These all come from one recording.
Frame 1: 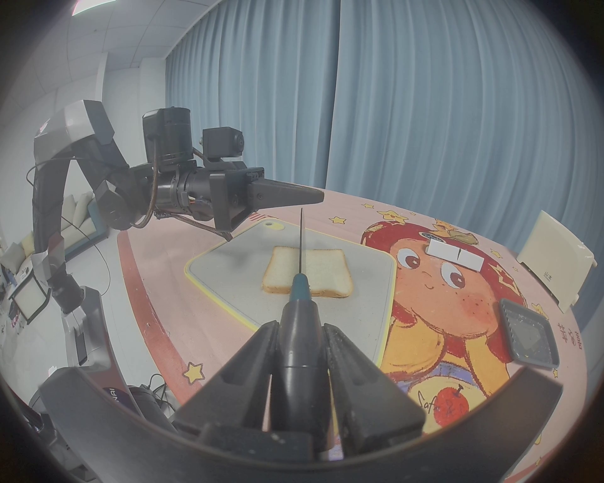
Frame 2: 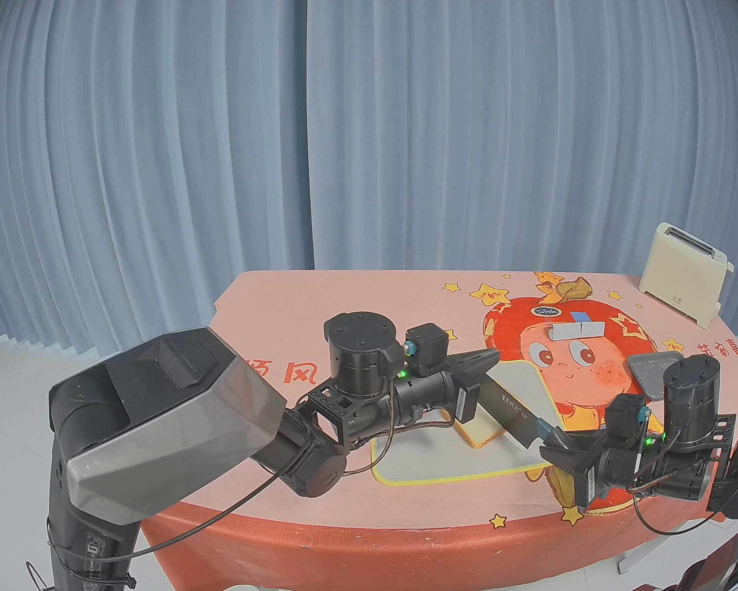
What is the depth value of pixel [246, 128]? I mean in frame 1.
47.2 inches

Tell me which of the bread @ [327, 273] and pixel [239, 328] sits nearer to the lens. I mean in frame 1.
pixel [239, 328]

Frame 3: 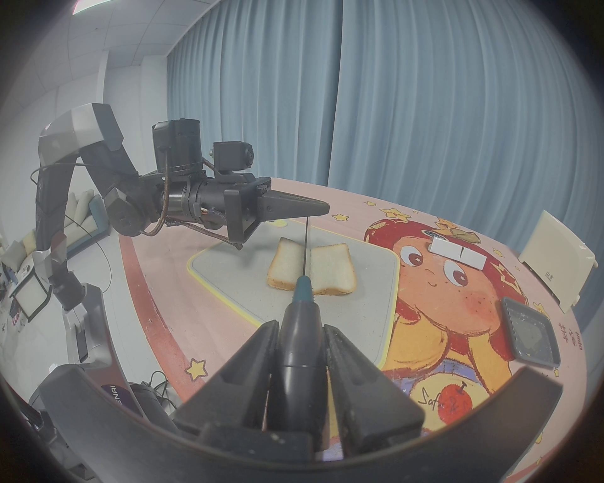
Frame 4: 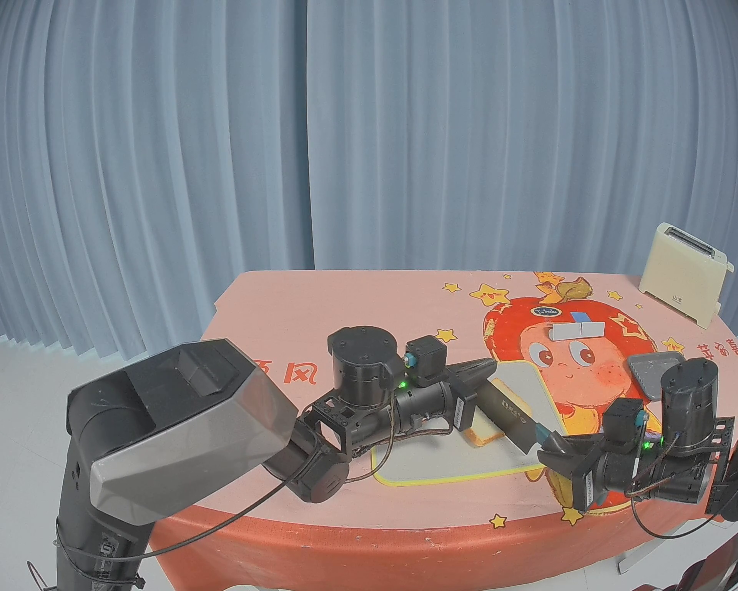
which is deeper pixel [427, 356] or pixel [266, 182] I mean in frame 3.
pixel [266, 182]

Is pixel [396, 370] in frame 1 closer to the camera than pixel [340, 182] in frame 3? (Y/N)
Y

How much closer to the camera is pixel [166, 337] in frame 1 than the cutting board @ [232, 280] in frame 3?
2.6 inches

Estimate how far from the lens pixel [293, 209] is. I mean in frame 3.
6.6 inches

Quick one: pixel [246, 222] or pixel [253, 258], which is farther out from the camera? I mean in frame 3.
pixel [253, 258]

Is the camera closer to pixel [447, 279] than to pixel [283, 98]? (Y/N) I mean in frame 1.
Y

